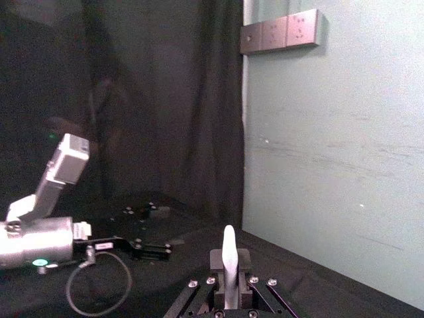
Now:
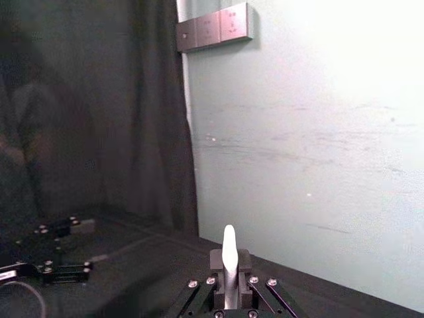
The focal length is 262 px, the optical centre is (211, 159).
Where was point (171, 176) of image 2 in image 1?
[222, 172]
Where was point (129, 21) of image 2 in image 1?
[198, 23]
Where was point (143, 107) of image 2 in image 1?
[202, 105]
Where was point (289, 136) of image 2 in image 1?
[347, 145]
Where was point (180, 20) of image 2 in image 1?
[245, 23]
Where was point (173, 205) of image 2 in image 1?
[221, 200]
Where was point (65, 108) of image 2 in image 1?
[135, 102]
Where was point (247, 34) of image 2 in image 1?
[314, 41]
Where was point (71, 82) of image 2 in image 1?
[142, 78]
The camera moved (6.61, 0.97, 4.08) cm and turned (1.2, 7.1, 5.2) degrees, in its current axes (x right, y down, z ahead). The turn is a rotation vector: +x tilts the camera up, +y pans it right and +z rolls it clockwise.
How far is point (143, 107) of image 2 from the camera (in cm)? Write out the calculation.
In image 1: (202, 105)
Lens distortion: small
Corrected for the turn = (202, 105) rotated by (-1.2, -7.1, -5.2) degrees = (165, 113)
Parallax in x = 165 − 143 = 22 px
Pixels from centre = 165 − 211 = -46 px
Depth = (focal length × move right − pixels from centre × move ahead) / parallax = (262 × 6.61 − (-46) × 4.08) / 22 = (1731.82 − (-187.68)) / 22 = 1919.5 / 22 = 87.2 cm
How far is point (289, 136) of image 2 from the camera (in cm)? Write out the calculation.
In image 1: (347, 145)
Lens distortion: small
Corrected for the turn = (347, 145) rotated by (-1.2, -7.1, -5.2) degrees = (307, 141)
Parallax in x = 307 − 289 = 18 px
Pixels from centre = 307 − 211 = 96 px
Depth = (focal length × move right − pixels from centre × move ahead) / parallax = (262 × 6.61 − 96 × 4.08) / 18 = (1731.82 − 391.68) / 18 = 1340.14 / 18 = 74.5 cm
